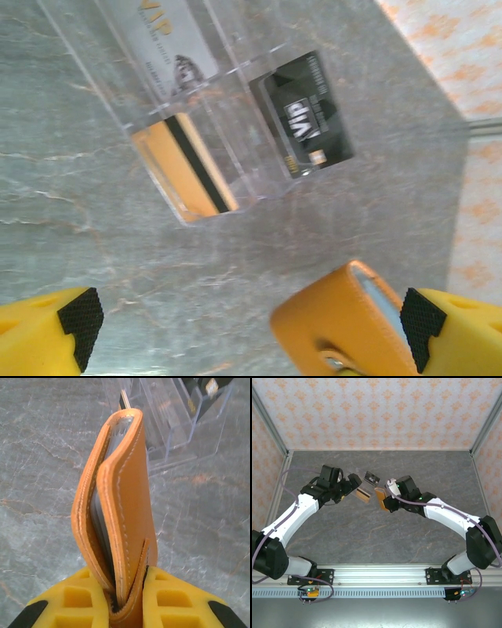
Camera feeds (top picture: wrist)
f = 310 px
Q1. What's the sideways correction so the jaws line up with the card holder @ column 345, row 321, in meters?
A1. Right by 0.058 m

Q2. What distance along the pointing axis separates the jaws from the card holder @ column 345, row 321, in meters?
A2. Around 0.066 m

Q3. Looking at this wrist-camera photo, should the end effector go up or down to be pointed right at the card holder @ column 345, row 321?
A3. Down

